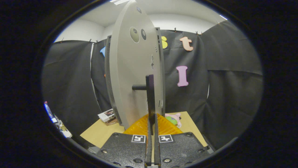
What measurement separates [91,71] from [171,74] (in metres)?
1.259

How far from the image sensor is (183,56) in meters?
0.916

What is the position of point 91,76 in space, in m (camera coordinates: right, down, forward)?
(-0.976, -0.156, 0.919)

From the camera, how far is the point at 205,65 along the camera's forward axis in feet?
2.922

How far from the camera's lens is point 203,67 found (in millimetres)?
902

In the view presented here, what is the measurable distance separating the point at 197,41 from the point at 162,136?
4.518 feet

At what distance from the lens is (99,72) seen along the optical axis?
920 millimetres

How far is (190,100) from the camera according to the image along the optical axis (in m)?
1.007

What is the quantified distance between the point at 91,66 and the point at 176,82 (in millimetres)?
1351

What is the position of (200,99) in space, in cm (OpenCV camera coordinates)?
(78.4, 27.2, 98.1)

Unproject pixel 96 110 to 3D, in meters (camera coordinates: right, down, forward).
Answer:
(-0.891, 0.475, 0.908)

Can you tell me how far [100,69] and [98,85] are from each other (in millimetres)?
276

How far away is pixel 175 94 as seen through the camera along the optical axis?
100.7 cm

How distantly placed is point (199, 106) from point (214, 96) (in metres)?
0.335

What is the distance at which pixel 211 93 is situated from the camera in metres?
0.849

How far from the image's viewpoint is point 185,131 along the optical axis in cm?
46.8

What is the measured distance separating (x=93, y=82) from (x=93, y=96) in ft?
0.808

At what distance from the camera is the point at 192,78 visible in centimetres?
95.6
